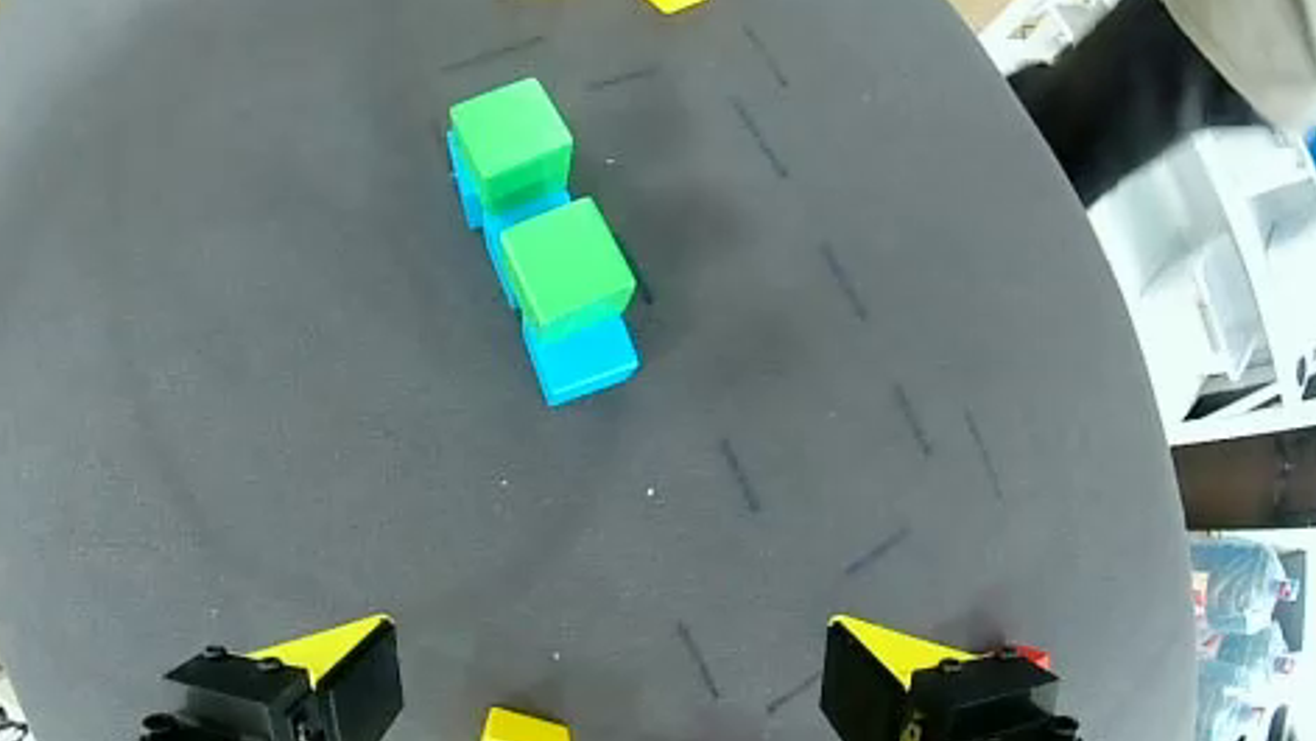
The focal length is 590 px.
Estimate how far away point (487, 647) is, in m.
0.20
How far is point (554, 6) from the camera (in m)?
0.23
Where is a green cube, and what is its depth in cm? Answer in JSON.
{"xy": [563, 255], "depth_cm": 15.7}
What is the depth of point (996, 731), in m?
0.06
